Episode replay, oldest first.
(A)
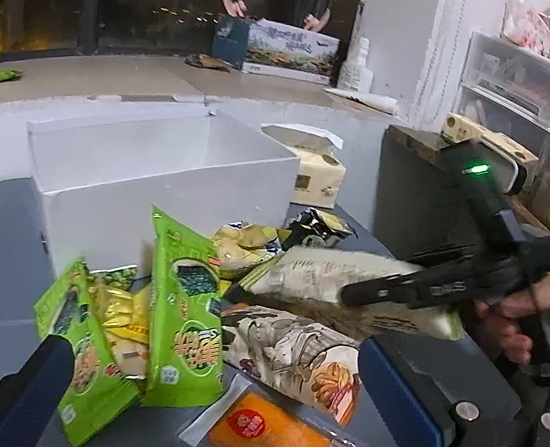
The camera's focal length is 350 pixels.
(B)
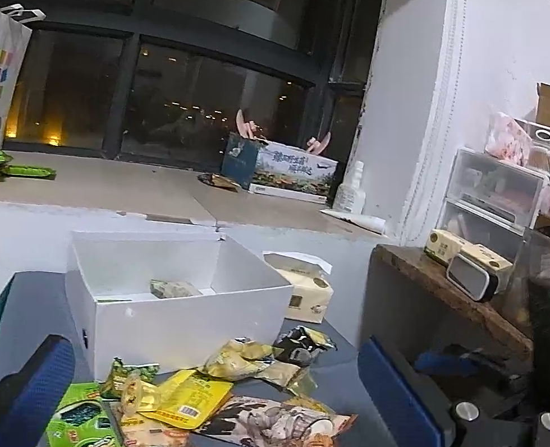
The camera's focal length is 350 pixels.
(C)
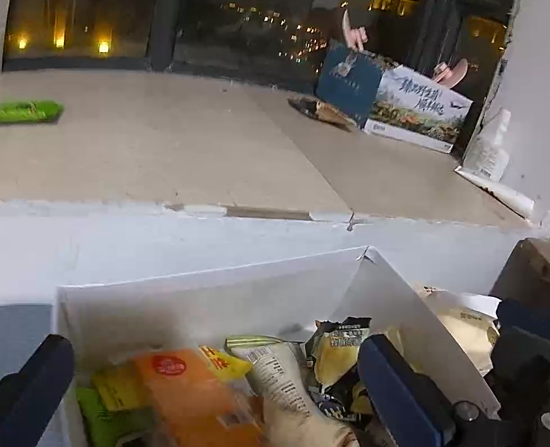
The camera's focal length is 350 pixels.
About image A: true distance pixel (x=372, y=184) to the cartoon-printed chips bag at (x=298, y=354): 0.732 metres
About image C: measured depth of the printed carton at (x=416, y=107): 0.675 metres
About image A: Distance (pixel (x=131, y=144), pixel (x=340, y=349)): 0.397 metres
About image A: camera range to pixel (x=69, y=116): 0.435 metres
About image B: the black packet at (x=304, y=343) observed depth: 0.482 metres
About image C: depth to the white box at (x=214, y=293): 0.258 metres
